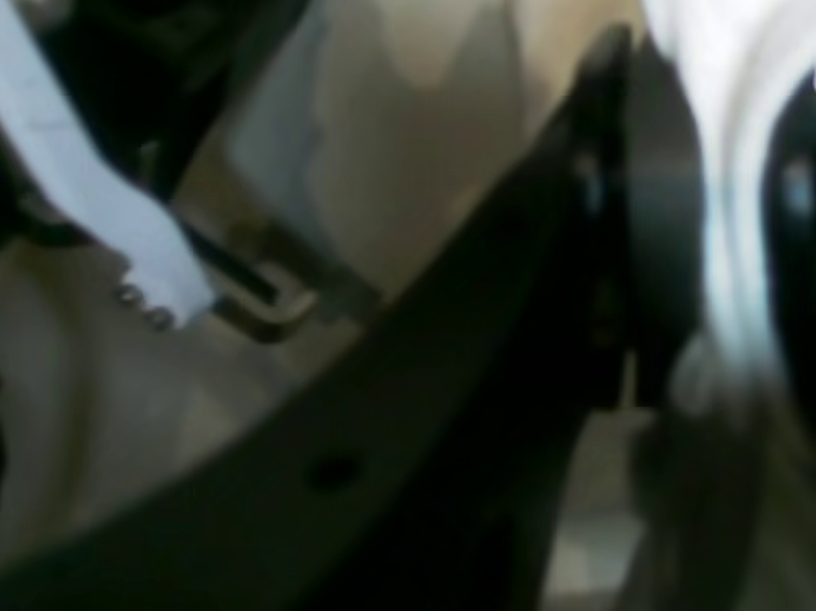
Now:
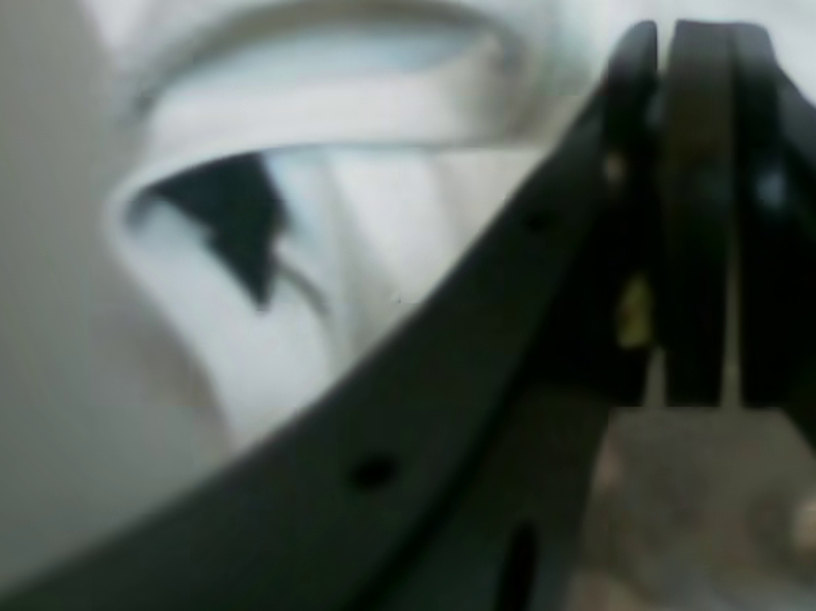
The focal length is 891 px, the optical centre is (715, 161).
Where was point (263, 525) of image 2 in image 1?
on the gripper
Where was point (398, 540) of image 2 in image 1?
on the gripper
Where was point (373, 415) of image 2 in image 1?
on the gripper
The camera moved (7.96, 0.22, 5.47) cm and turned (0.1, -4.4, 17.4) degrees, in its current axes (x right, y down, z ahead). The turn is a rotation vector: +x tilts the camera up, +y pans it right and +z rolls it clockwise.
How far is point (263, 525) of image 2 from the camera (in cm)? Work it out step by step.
Same point in image 1: it moves with the camera, so can't triangulate
Depth by eye ≈ 5.3 cm
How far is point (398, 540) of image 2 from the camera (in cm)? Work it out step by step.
Same point in image 1: it moves with the camera, so can't triangulate
Depth by eye ≈ 5.3 cm
